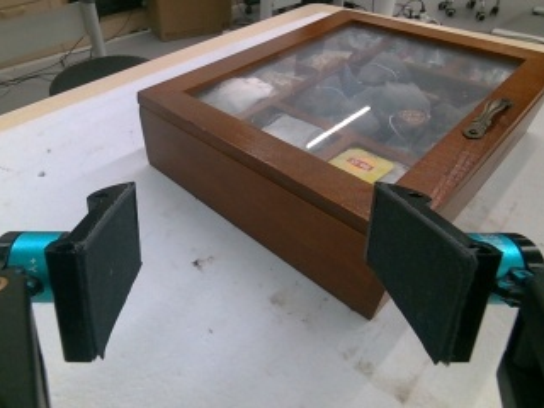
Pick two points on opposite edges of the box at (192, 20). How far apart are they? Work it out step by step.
True size ≈ 55.3 cm
Edges: (148, 20), (230, 20)
Apparent size = 230 − 148 = 82 px
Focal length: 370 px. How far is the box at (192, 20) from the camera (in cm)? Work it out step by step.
Depth = focal length × true size / apparent size = 370 × 55.3 / 82 = 249.5 cm
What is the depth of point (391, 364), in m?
0.17
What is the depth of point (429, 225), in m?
0.08
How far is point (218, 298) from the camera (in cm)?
19.8
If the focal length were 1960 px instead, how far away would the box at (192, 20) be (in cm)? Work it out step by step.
Depth = focal length × true size / apparent size = 1960 × 55.3 / 82 = 1321.8 cm
